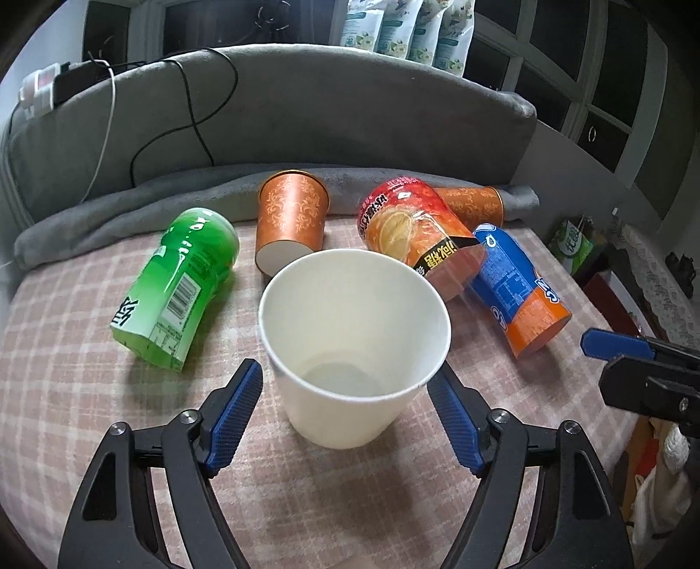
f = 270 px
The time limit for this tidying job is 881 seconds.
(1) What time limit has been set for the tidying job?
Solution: The time limit is 881 seconds.
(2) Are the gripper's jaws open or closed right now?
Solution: The gripper is open, with its two fingers spread apart.
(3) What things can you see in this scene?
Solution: Paper cups, colourful drink containers, checked cloth, cables, pouches, gripper fingers
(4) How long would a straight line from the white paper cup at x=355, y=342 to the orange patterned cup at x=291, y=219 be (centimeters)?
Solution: approx. 10.4 cm
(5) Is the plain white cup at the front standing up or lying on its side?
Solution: It is standing upright with its open top facing up.
